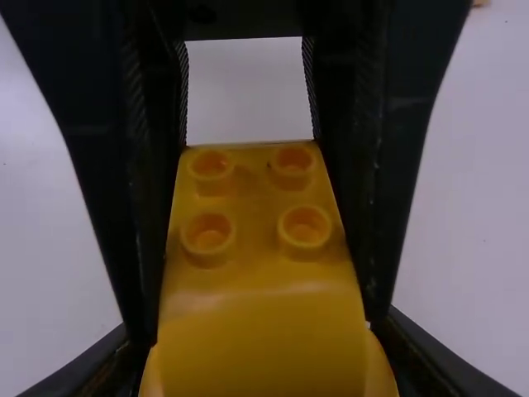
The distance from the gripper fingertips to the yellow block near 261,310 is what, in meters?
0.04 m
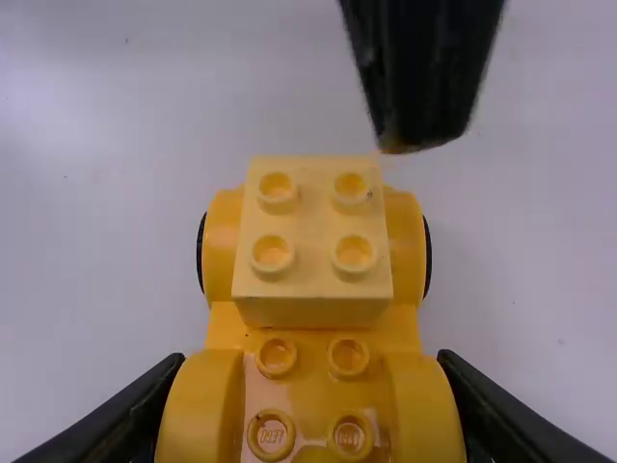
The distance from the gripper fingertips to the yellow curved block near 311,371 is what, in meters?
0.01 m
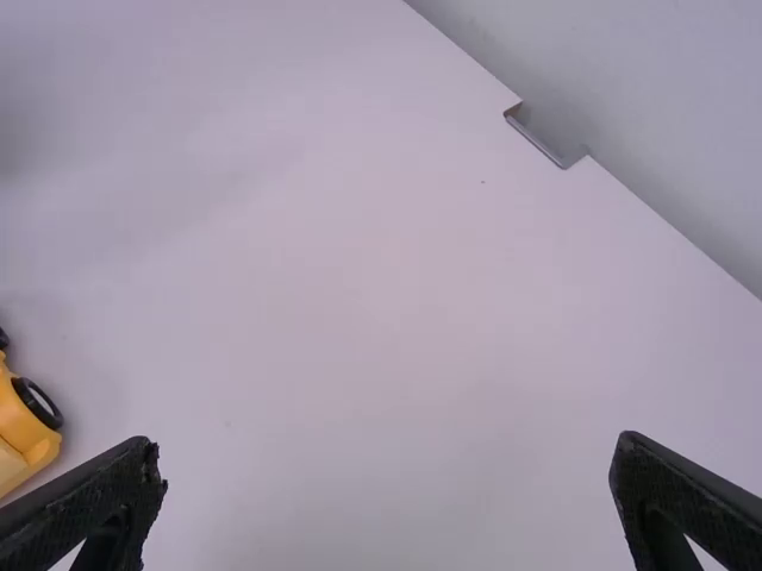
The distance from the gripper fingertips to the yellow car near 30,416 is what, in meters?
0.17 m
